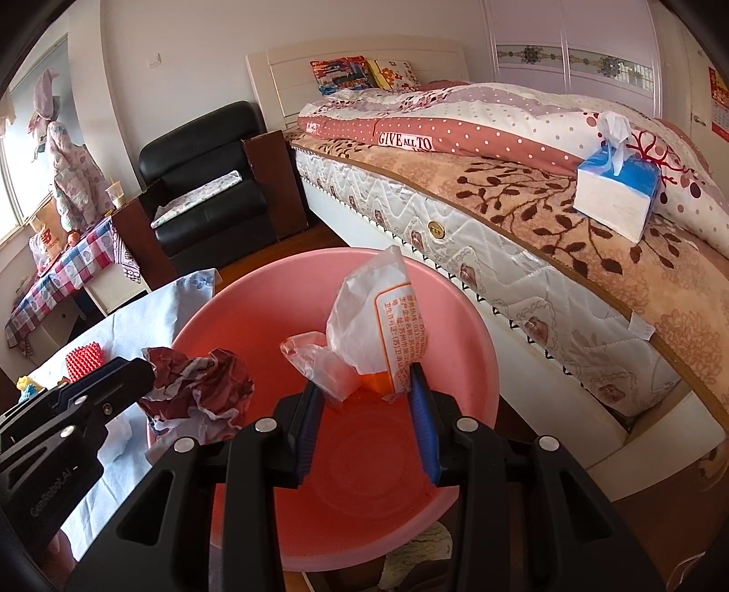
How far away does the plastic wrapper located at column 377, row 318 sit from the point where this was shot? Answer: 114 mm
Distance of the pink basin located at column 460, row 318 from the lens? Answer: 163 mm
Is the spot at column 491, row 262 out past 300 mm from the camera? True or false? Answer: true
